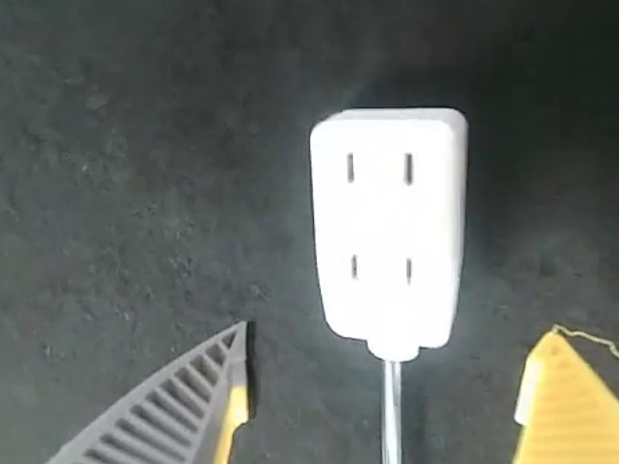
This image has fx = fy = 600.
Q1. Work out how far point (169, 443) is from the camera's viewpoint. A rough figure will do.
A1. Around 96 millimetres.

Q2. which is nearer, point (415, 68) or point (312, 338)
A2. Point (415, 68) is nearer the lens.

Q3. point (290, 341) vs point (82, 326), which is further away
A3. Point (82, 326).

